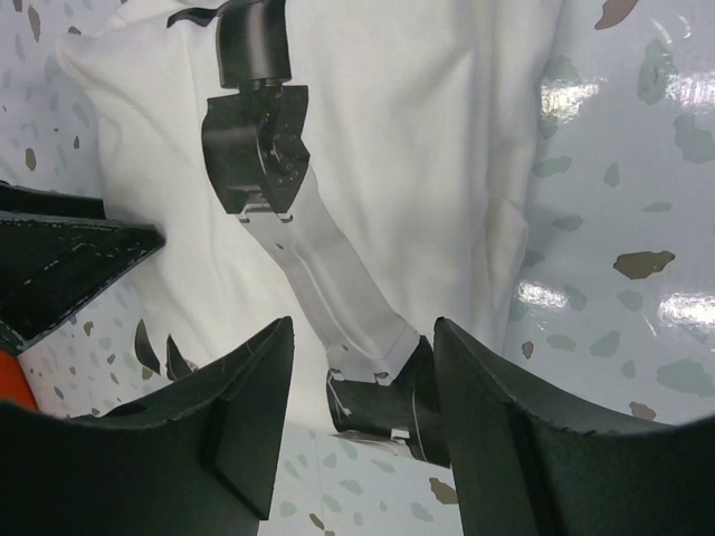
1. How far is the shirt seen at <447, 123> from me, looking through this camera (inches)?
approx. 6.3 in
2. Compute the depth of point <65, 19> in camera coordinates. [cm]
approx. 27.4 cm
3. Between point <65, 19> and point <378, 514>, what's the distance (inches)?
approx. 14.5 in
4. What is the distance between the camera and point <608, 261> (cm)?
approx. 17.2 cm
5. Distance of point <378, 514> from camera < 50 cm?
yes
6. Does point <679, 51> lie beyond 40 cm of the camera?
no
